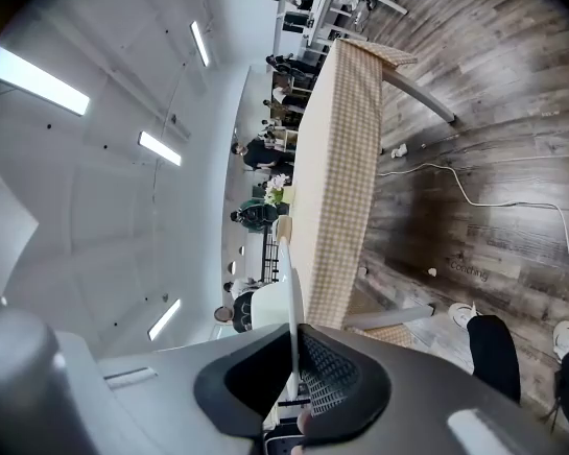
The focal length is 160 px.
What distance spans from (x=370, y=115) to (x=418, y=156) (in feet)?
2.307

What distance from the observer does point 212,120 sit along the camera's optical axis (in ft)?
12.459

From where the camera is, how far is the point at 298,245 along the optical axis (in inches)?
28.94

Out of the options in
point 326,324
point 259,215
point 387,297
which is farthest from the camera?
point 259,215

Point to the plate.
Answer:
(293,286)

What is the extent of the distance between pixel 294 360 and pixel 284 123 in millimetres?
5936

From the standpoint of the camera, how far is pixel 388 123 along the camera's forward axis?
1.089m

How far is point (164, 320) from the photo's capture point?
7.720 feet

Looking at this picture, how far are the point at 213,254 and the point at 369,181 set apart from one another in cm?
440.2

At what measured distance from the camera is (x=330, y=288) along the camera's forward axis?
0.457 meters

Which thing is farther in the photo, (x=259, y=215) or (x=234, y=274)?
(x=234, y=274)

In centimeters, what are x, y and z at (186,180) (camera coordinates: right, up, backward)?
(-260.1, 128.9, -383.7)

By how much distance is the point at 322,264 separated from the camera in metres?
0.458

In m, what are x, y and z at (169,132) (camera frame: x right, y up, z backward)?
(-2.675, 2.251, -3.015)

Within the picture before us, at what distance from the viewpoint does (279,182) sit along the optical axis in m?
0.996

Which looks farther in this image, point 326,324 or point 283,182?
point 283,182

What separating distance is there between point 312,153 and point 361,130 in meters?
0.222

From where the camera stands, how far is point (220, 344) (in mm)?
66
